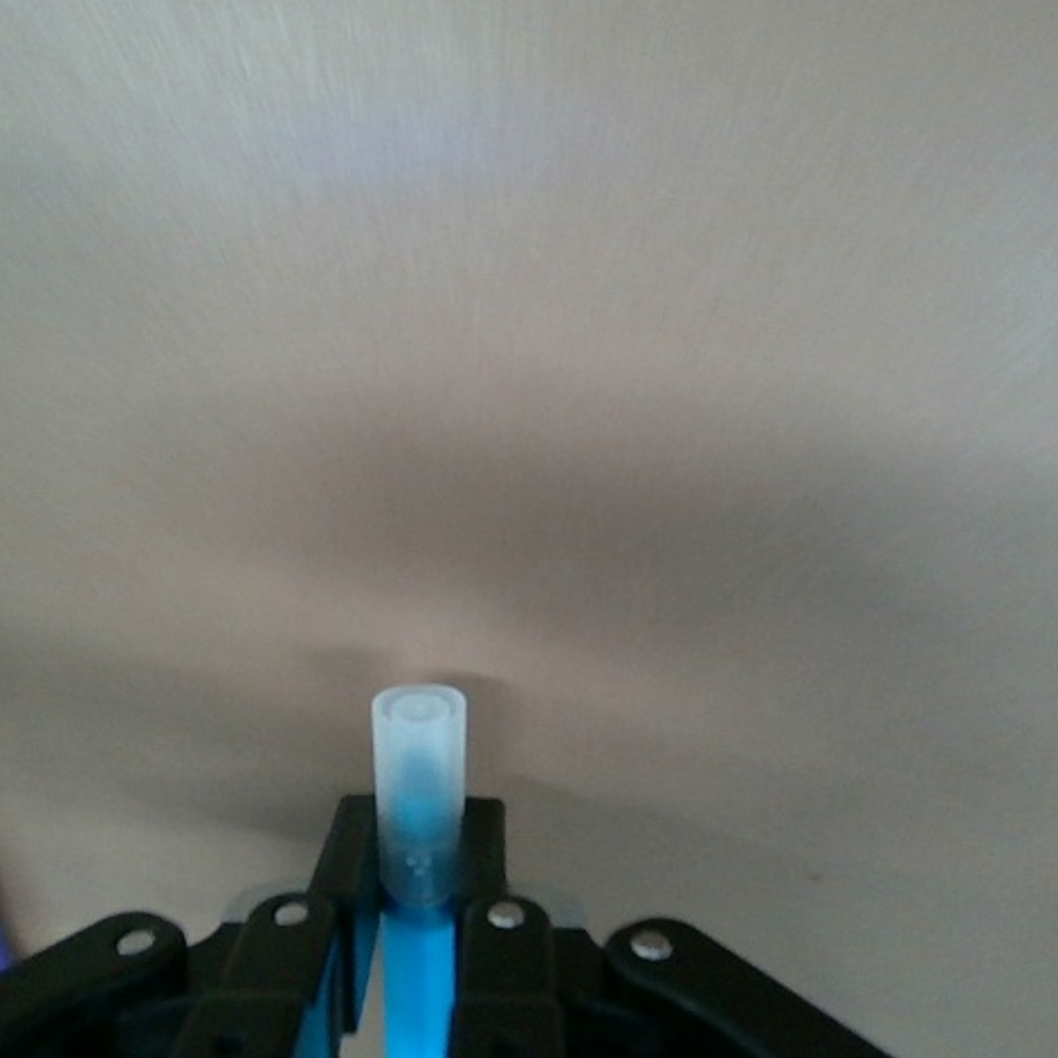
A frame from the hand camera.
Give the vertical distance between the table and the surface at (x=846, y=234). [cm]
approximately 0.0 centimeters
